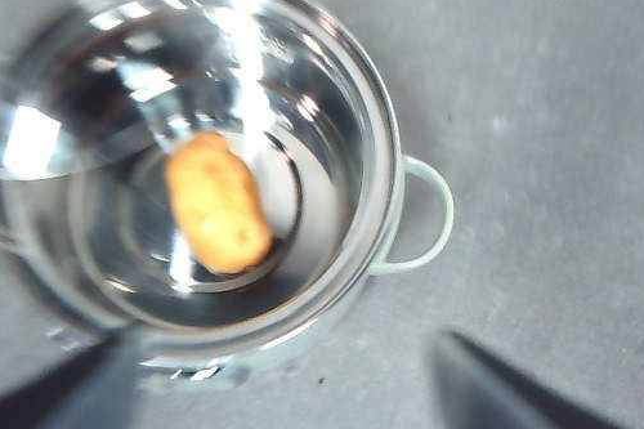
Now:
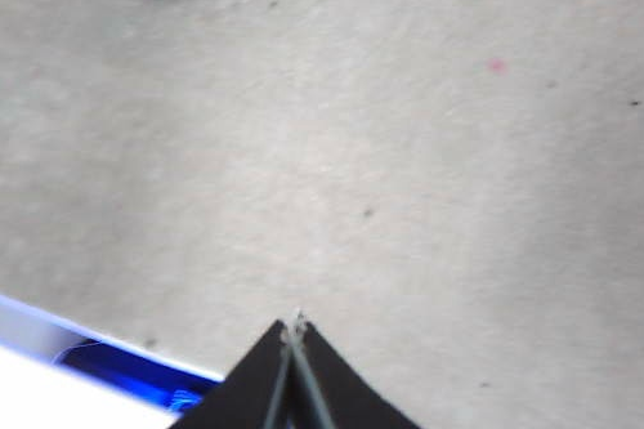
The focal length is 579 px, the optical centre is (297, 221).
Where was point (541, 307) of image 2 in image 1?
out of view
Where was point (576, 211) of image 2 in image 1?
out of view
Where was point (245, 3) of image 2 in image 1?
[291, 377]
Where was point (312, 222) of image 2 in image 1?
out of view
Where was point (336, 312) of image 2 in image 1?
out of view
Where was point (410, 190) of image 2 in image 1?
out of view
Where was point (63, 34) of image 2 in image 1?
hidden
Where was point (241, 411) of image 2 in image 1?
on the gripper
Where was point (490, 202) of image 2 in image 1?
out of view
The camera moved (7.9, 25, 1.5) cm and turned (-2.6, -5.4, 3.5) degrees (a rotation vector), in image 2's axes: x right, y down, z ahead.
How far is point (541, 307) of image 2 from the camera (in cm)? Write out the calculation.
In image 1: out of view, so can't triangulate
Depth by eye ~ 35.2 cm
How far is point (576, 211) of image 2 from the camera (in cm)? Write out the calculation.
In image 1: out of view, so can't triangulate
Depth by eye ~ 36.3 cm
